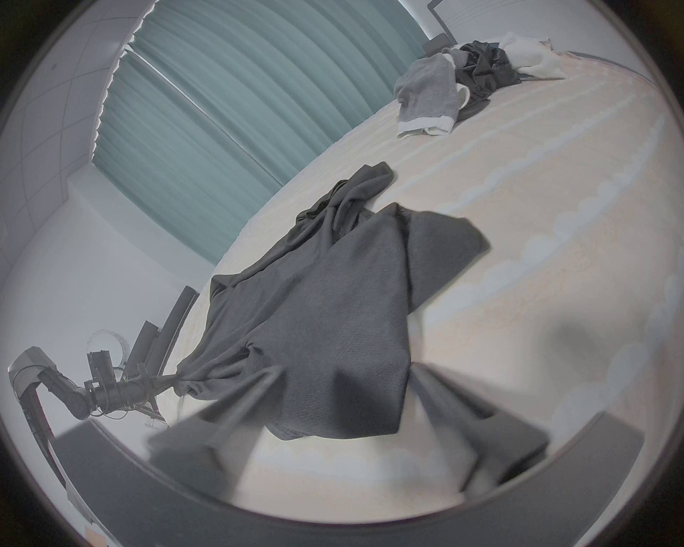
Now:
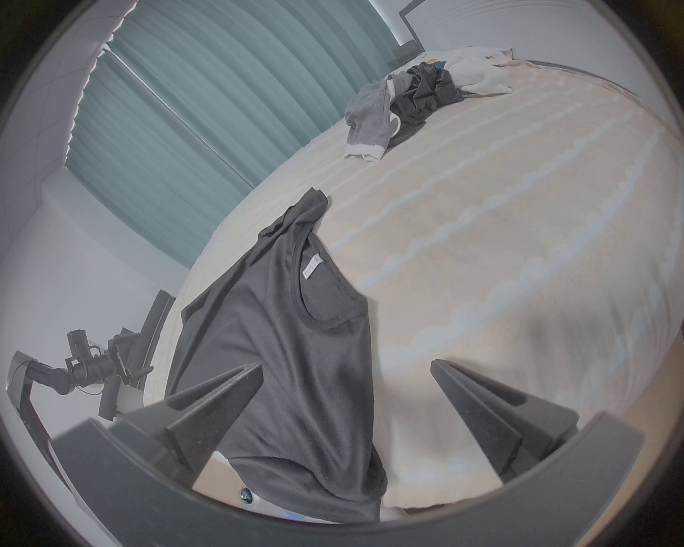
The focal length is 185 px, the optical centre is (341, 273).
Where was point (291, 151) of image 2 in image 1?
[321, 148]
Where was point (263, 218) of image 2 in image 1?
[297, 208]
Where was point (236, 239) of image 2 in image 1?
[265, 233]
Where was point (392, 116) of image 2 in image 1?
[459, 86]
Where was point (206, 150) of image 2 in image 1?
[235, 148]
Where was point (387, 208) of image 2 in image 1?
[493, 178]
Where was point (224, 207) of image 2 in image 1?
[253, 205]
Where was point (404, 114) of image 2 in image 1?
[468, 89]
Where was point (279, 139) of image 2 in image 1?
[310, 136]
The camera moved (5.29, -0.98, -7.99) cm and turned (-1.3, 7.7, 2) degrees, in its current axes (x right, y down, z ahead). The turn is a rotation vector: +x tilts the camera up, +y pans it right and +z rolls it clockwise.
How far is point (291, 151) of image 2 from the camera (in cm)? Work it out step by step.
Match in image 1: (321, 148)
Lens distortion: too large to triangulate
Depth by eye ≈ 136.5 cm
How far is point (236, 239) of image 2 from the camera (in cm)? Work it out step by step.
Match in image 1: (265, 233)
Lens distortion: too large to triangulate
Depth by eye ≈ 59.3 cm
